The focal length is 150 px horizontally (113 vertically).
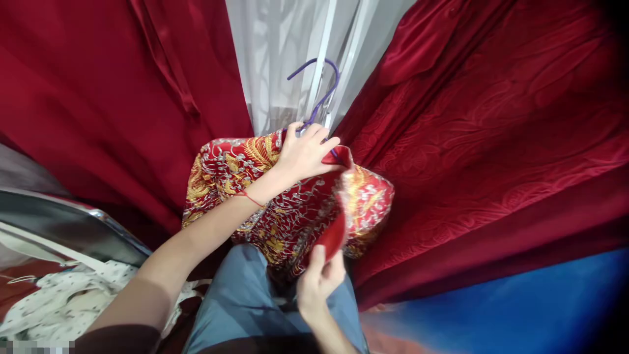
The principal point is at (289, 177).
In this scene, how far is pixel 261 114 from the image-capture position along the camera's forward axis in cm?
51.0

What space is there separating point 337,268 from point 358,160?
26.9 centimetres

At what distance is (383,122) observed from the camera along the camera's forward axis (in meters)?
0.278

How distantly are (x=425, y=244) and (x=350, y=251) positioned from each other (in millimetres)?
331

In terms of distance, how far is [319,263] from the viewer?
216mm

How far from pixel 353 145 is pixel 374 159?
0.062 metres

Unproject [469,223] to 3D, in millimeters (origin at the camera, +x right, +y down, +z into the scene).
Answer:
(235, 80, 202)

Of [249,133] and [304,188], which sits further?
[249,133]

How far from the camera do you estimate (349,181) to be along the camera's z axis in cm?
21.8

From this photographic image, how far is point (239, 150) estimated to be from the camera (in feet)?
0.946

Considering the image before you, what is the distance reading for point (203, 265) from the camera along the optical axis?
2.593 ft

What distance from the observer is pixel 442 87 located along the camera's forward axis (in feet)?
0.679

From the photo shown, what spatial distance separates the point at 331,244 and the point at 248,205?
0.451ft

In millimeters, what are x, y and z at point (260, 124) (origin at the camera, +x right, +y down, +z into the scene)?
(-97, -245, 536)

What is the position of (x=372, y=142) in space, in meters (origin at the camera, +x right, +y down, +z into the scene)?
(0.166, -0.093, 0.308)

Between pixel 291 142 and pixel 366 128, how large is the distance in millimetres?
179

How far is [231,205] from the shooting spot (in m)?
0.224

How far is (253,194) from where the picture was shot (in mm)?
229

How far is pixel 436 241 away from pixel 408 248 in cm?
5.8

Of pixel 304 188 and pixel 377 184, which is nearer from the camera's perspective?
pixel 377 184
